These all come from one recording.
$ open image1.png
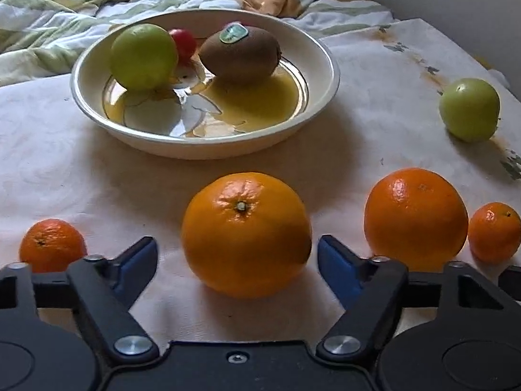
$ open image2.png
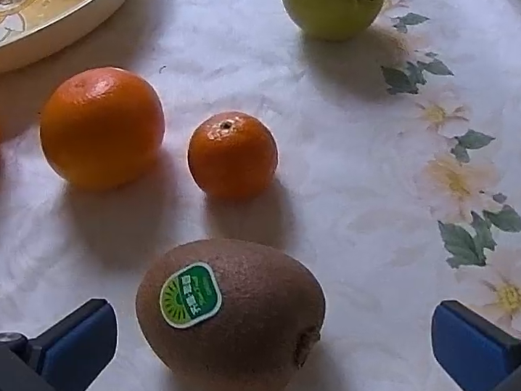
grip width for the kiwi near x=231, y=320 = 6 centimetres
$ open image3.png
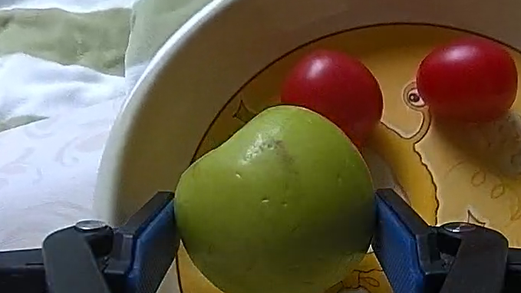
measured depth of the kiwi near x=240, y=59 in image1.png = 25 centimetres
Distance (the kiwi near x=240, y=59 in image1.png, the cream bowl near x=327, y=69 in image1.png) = 7 centimetres
